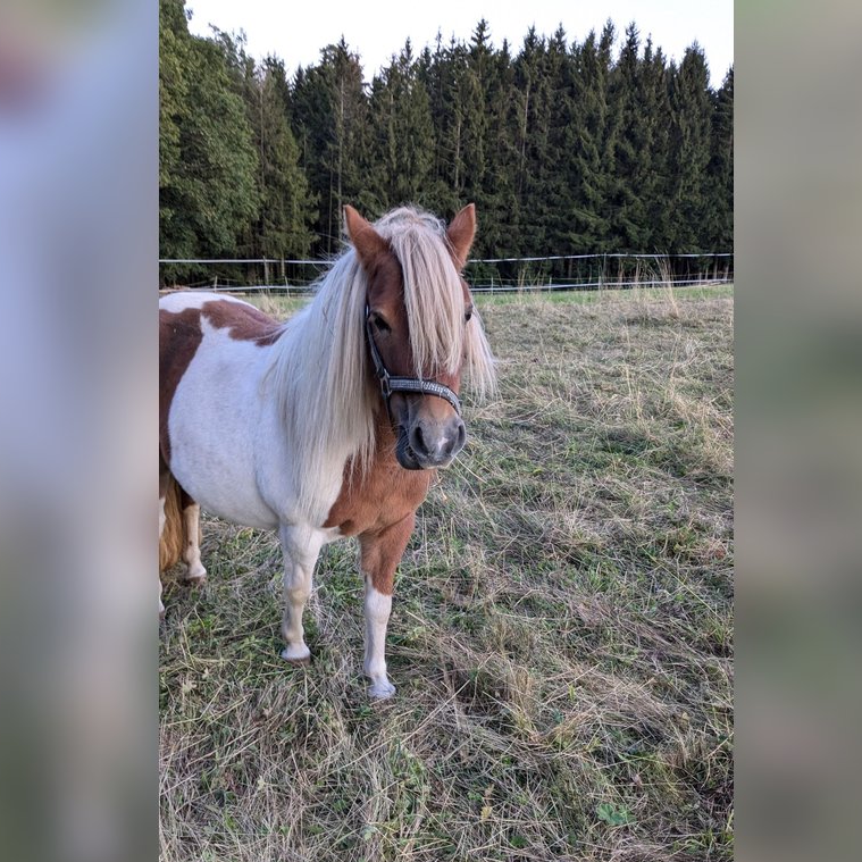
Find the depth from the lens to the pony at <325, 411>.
1.72 m.
